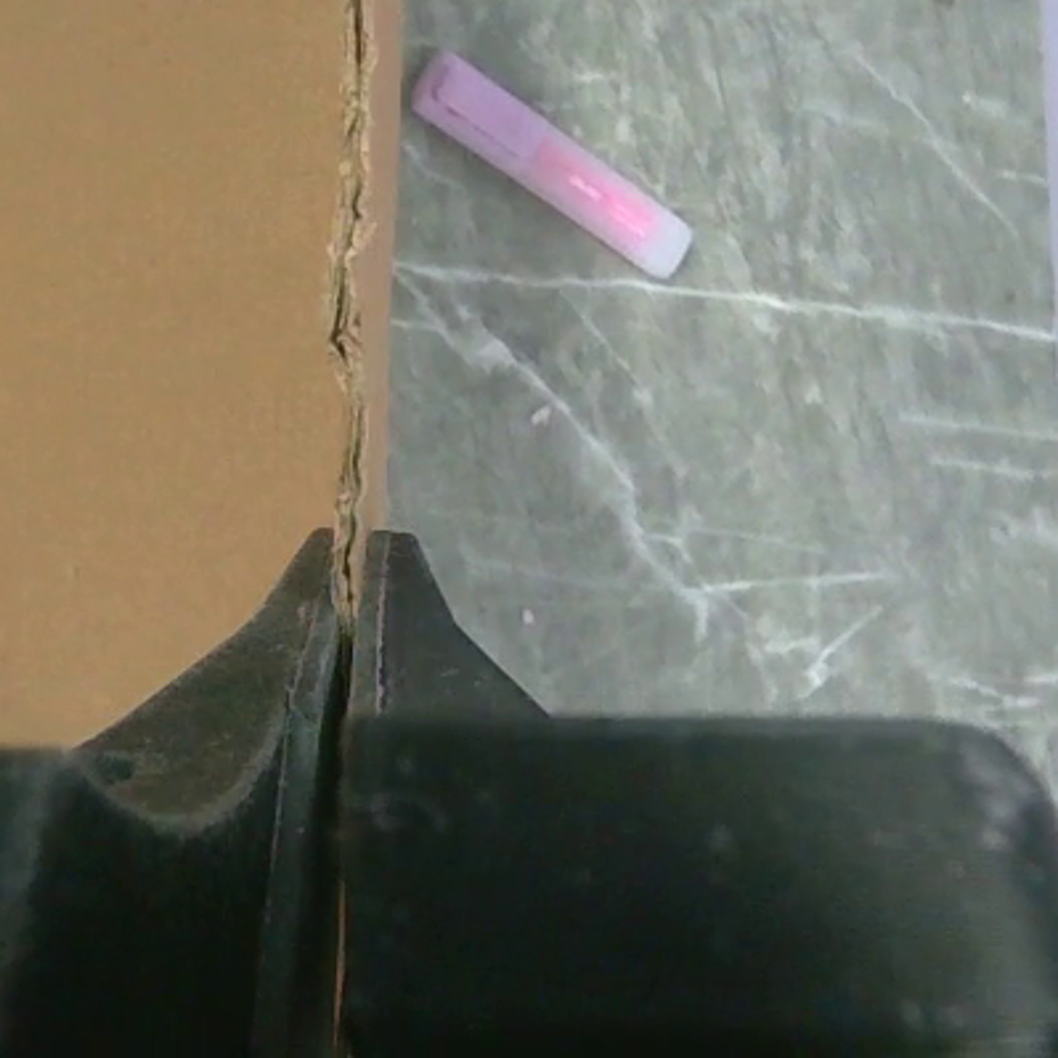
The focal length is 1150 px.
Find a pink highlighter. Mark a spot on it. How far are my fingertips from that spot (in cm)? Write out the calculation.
Where the fingertips would meet: at (366, 561), depth ≈ 14.9 cm
Pink highlighter: at (462, 102), depth ≈ 39.6 cm
Ahead = object depth − fingertip depth = 39.6 − 14.9 = 24.7 cm
Right of the fingertips ≈ 2.4 cm
Down from the fingertips ≈ -12.7 cm
Distance = √(ahead² + right² + down²) = √(24.7² + 2.4² + (-12.7)²) = 27.9 cm
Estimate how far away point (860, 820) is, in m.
0.032
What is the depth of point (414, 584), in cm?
12.1
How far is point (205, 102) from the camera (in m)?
0.197
